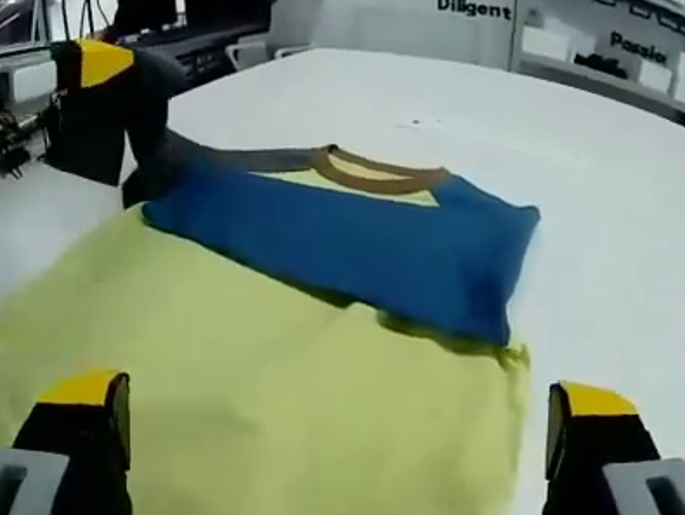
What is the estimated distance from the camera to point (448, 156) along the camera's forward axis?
1.300ft

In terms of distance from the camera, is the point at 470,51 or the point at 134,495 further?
the point at 470,51

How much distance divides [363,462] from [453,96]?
0.625 m

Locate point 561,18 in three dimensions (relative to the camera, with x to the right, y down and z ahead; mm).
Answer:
(1528, -1575, 1771)

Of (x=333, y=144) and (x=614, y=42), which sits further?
(x=614, y=42)

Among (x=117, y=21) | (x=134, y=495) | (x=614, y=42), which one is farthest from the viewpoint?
(x=117, y=21)

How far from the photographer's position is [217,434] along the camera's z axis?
15.6 centimetres

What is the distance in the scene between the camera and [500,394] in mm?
174

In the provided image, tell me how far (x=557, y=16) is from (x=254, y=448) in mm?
2795

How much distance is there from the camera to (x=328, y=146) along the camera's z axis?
15.35 inches

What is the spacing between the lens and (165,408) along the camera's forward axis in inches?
6.41

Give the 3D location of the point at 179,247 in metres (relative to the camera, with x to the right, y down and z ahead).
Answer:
(-0.126, -0.006, 0.264)

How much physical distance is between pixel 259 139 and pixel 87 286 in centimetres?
28.1

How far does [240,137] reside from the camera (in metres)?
0.437

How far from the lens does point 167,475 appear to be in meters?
0.135

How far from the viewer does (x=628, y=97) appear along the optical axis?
5.590ft

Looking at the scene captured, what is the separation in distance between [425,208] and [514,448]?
0.675 feet

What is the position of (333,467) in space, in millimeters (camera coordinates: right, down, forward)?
(-3, 96, 147)

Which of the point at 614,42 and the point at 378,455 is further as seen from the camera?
the point at 614,42

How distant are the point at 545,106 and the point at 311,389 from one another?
27.37 inches

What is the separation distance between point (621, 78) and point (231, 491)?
89.51 inches

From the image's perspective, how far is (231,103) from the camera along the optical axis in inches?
22.16

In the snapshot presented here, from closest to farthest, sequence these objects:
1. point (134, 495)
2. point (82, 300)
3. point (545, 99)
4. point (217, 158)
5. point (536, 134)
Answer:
point (134, 495) → point (82, 300) → point (217, 158) → point (536, 134) → point (545, 99)
